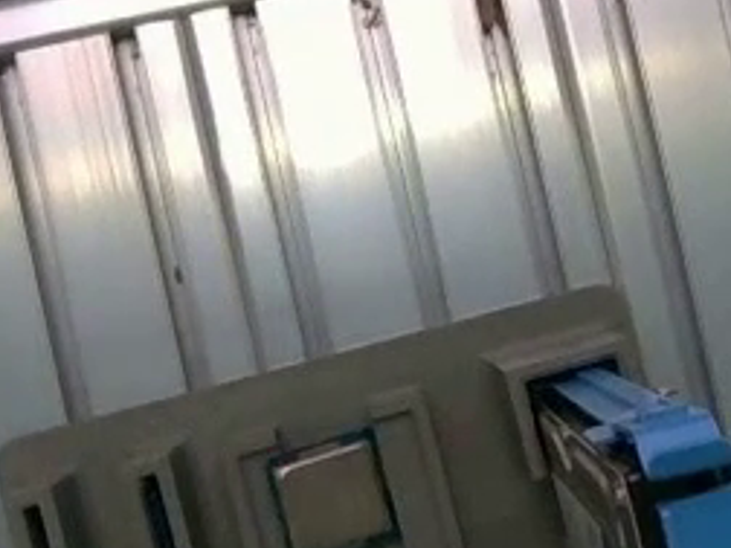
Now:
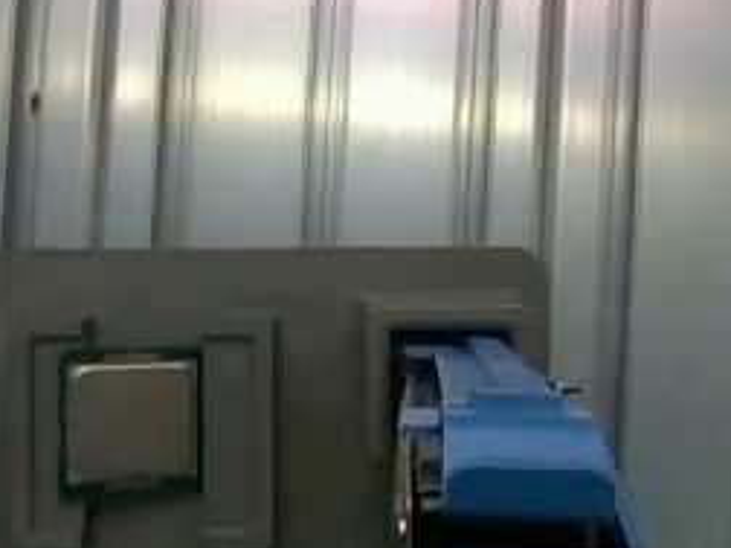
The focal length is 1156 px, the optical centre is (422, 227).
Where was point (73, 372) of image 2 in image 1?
[278, 474]
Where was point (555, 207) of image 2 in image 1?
[611, 237]
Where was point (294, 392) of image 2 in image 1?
[451, 441]
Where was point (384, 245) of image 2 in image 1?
[486, 305]
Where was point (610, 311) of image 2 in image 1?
[677, 307]
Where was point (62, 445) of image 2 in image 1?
[285, 533]
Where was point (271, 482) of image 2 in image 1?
[455, 516]
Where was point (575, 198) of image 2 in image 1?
[625, 226]
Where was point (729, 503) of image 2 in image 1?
out of view
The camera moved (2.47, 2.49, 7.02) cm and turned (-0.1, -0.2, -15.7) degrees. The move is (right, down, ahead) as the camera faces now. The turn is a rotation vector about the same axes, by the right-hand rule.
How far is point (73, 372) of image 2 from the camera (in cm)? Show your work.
Same point in image 1: (278, 474)
Lens distortion: small
Corrected for the turn = (278, 474) rotated by (0.1, 0.2, 15.7) degrees = (221, 424)
Shift in x = 221 - 73 = 148 px
Pixels from centre = 221 - 422 = -201 px
Depth = (focal length * move right - pixels from centre * move ahead) / shift = (1156 * 2.47 - (-201) * 7.02) / 148 = (2855.32 - (-1411.02)) / 148 = 4266.34 / 148 = 28.8 cm
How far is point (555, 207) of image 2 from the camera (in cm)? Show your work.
Same point in image 1: (611, 237)
Lens distortion: small
Corrected for the turn = (611, 237) rotated by (0.1, 0.2, 15.7) degrees = (606, 286)
Shift in y = 286 - 207 = 79 px
Pixels from centre = 286 - 227 = 59 px
Depth = (focal length * move down - pixels from centre * move ahead) / shift = (1156 * 2.49 - 59 * 7.02) / 79 = (2878.44 - 414.18) / 79 = 2464.26 / 79 = 31.2 cm
